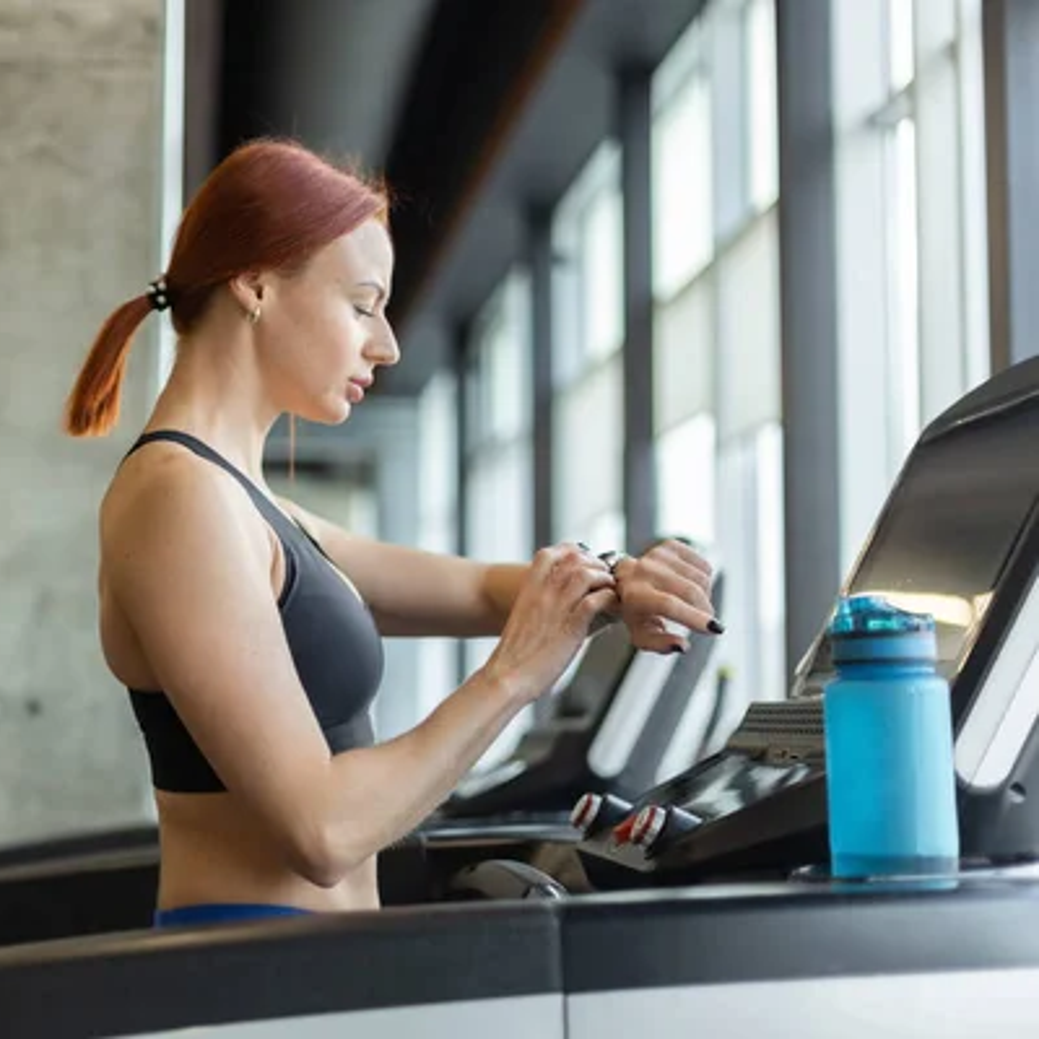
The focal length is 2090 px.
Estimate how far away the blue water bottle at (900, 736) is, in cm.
133.3
